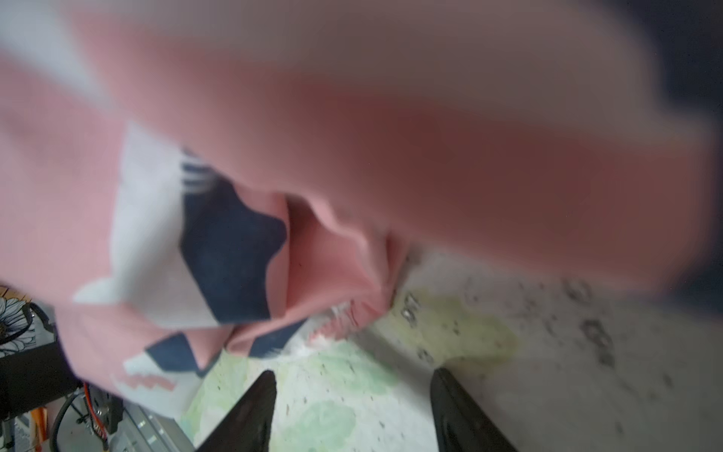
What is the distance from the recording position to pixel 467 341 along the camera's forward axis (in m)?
0.089

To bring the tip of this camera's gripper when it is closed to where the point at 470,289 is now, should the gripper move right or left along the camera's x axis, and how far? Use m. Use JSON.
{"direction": "right", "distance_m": 0.041}

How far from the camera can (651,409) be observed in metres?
0.067

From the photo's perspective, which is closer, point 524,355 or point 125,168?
point 125,168

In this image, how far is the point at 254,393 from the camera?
7.9cm

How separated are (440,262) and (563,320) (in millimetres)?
38

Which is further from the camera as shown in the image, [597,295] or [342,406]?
[342,406]

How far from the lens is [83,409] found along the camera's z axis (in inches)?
14.30

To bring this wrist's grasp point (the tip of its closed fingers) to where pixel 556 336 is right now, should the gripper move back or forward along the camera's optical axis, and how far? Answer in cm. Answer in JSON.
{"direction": "back", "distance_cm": 1.8}

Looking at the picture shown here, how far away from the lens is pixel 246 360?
0.512ft

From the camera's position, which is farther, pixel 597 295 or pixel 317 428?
pixel 317 428

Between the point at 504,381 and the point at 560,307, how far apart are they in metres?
0.029

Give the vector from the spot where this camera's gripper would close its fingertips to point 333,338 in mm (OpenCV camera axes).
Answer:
(-9, -7, 23)

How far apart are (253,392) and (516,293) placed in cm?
8.8

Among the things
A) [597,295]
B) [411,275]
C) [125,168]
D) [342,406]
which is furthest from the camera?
[342,406]

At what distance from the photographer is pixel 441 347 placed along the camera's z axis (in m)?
0.094

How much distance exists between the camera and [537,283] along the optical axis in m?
0.077

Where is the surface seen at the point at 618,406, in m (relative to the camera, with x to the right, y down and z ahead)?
(0.074, 0.044, 0.070)

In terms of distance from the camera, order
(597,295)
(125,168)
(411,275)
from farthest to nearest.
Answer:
1. (411,275)
2. (597,295)
3. (125,168)

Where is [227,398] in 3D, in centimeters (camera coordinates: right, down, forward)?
(-8.6, 10.1, 17.1)

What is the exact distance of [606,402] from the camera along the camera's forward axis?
7.1cm

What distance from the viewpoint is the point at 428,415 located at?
99 mm

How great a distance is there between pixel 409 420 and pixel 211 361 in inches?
3.12

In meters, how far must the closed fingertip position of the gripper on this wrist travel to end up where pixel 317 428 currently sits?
0.058

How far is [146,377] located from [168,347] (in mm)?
18

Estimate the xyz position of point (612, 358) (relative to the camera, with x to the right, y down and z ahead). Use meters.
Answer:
(0.071, 0.031, 0.070)

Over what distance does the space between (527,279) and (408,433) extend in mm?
75
